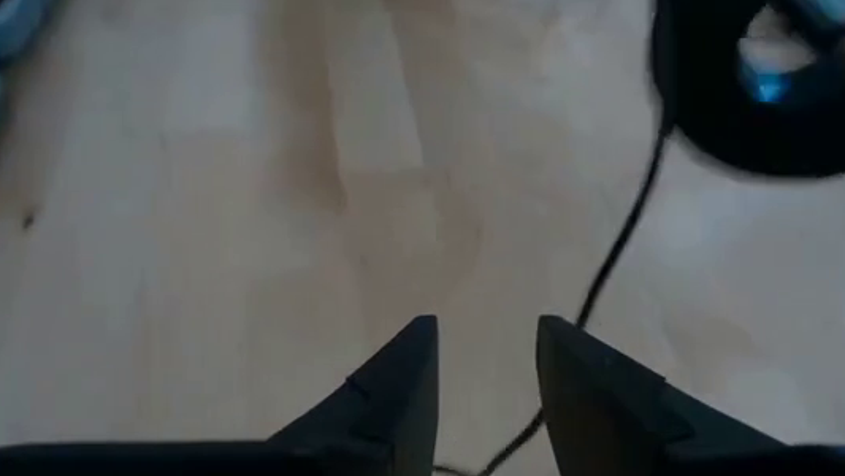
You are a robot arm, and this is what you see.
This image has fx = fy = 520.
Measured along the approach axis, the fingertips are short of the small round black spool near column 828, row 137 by 2.8 centimetres.
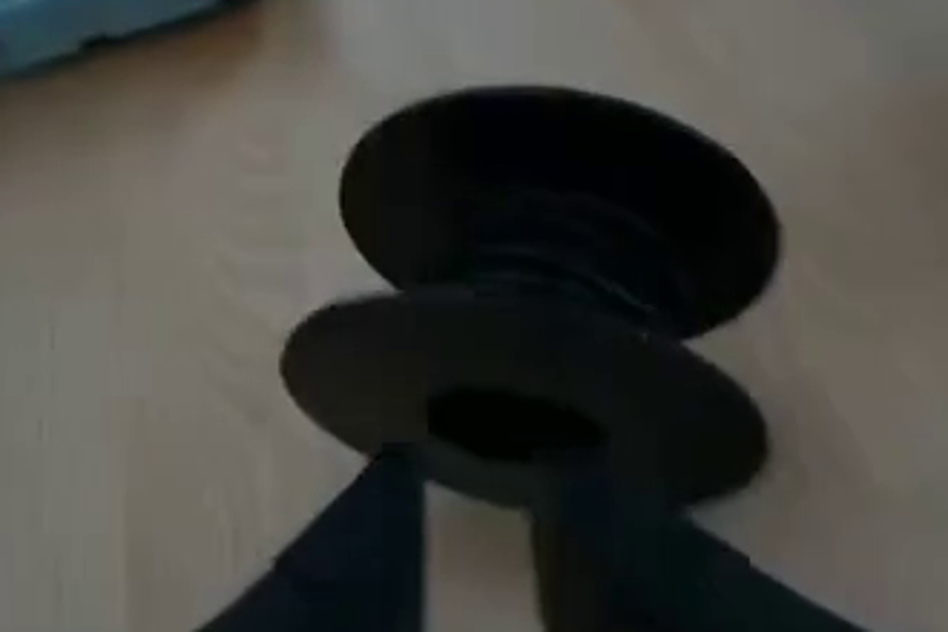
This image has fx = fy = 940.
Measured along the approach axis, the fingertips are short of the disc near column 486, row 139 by 2.8 centimetres.
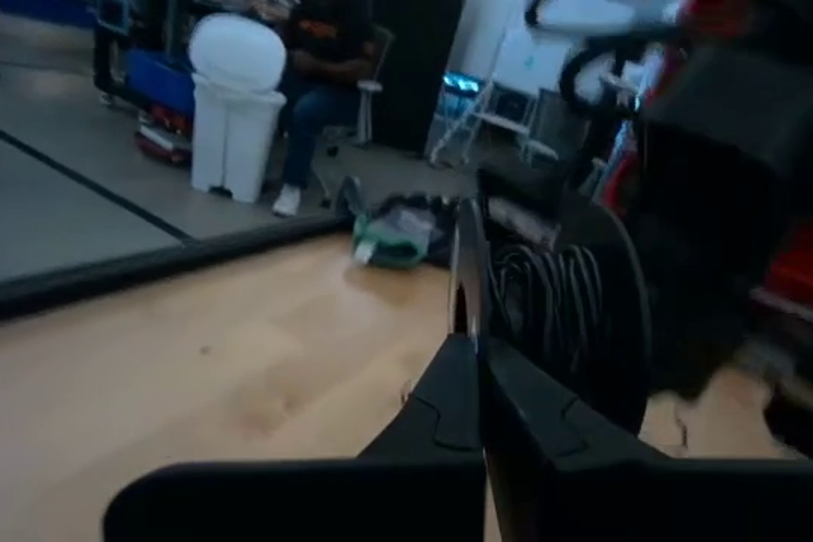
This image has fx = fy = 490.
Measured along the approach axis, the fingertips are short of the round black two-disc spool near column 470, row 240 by 2.8 centimetres.
